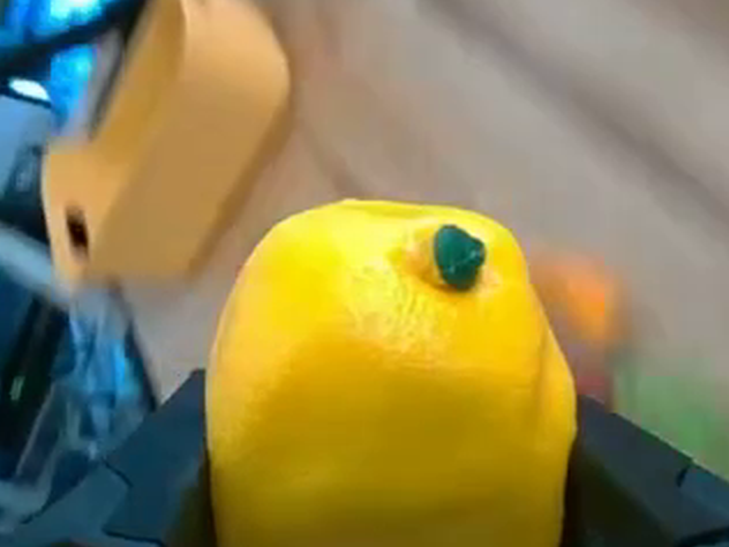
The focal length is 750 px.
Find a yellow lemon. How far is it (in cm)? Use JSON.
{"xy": [384, 414], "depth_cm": 7.8}
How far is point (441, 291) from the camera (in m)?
0.080
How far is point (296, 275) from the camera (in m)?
0.084
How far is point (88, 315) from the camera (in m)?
0.600
